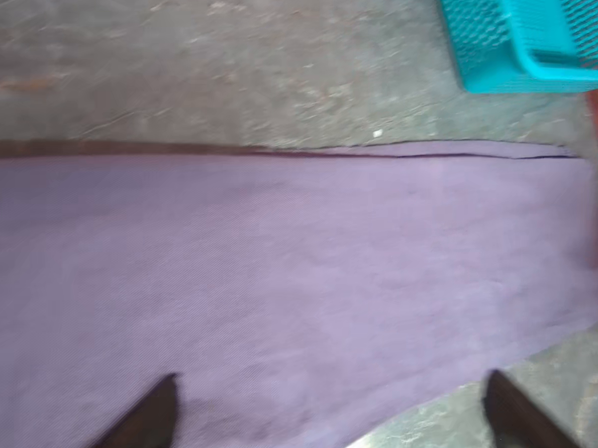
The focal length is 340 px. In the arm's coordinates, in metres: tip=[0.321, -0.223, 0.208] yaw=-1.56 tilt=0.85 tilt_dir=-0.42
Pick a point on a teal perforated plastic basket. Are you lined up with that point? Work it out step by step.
Teal perforated plastic basket: pixel (480, 2)
Where the gripper would land if it went straight down: (220, 338)
Error right in the image ~ 0.246 m
Error up in the image ~ 0.332 m
Image right, in the arm's axes = (cos(yaw), sin(yaw)) = (cos(-1.56), sin(-1.56)) = (0.011, -1.000)
Image up, in the arm's axes = (-sin(yaw), cos(yaw)) = (1.000, 0.011)
Move = error right * image right + error up * image up = 0.246 * (0.011, -1.000) + 0.332 * (1.000, 0.011) = (0.335, -0.242) m
Goal = tip + move = (0.321, -0.223) + (0.335, -0.242) = (0.656, -0.465) m
Distance to move = sqrt(0.335**2 + (-0.242)**2) = 0.413 m
Lined up (within 0.02 m)? 0.413 >= 0.02, so no
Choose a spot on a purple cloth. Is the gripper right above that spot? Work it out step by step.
Purple cloth: pixel (218, 263)
Where the gripper would land if it went straight down: (220, 338)
Error right in the image ~ -0.005 m
Error up in the image ~ 0.052 m
Image right, in the arm's axes = (cos(yaw), sin(yaw)) = (cos(-1.56), sin(-1.56)) = (0.011, -1.000)
Image up, in the arm's axes = (-sin(yaw), cos(yaw)) = (1.000, 0.011)
Move = error right * image right + error up * image up = -0.005 * (0.011, -1.000) + 0.052 * (1.000, 0.011) = (0.052, 0.006) m
Goal = tip + move = (0.321, -0.223) + (0.052, 0.006) = (0.373, -0.217) m
Distance to move = sqrt(0.052**2 + 0.006**2) = 0.052 m
Lined up (within 0.02 m)? 0.052 >= 0.02, so no
